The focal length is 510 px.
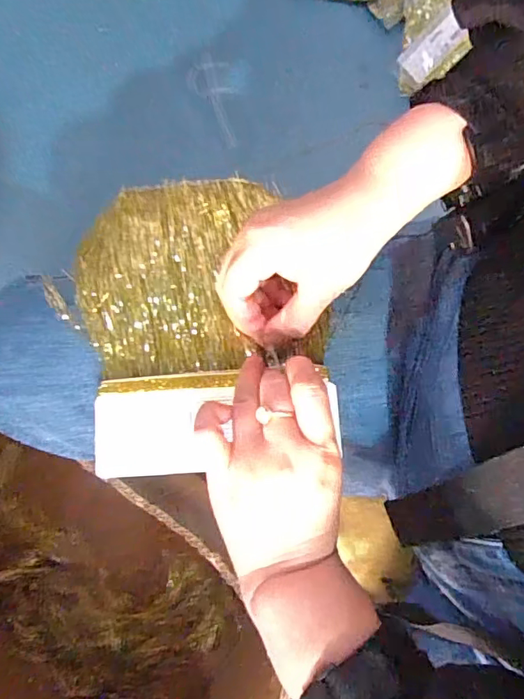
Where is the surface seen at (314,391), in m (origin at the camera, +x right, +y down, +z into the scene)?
(0.028, 0.022, 0.266)

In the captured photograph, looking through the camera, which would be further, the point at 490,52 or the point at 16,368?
the point at 16,368

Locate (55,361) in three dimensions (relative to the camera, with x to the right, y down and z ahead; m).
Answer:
(-0.153, 0.009, 0.375)

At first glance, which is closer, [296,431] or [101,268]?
[296,431]

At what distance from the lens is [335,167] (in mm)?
1048

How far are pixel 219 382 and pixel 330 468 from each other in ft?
0.328

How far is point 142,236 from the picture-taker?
378 millimetres

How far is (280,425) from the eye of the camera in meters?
0.271

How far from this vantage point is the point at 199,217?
38.2 centimetres

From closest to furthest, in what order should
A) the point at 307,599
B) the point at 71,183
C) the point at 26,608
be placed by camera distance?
the point at 307,599 → the point at 26,608 → the point at 71,183

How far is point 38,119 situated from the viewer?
3.300ft

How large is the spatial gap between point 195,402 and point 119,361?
0.058 metres

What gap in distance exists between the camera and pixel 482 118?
0.291m

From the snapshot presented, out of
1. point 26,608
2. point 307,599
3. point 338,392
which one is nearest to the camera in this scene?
point 307,599

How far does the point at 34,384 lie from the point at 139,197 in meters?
0.164

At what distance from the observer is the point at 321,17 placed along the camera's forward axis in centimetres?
110.0

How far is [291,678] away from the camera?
25.7cm

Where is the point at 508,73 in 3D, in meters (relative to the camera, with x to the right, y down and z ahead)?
(0.138, -0.155, 0.283)

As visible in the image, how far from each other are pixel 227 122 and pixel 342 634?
99.2 cm

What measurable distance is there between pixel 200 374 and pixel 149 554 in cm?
66.1

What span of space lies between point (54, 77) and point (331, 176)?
0.585 metres

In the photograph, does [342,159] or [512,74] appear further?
[342,159]

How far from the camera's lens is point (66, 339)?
0.376 m
